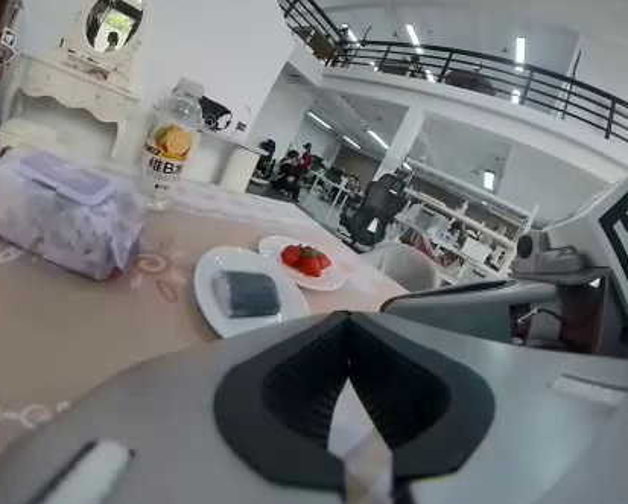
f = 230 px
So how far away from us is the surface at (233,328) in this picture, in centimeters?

20.5 centimeters

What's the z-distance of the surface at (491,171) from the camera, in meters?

3.228 meters

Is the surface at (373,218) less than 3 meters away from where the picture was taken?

yes

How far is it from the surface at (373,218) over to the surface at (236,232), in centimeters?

220.9 centimeters

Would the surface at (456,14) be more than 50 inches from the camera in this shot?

yes

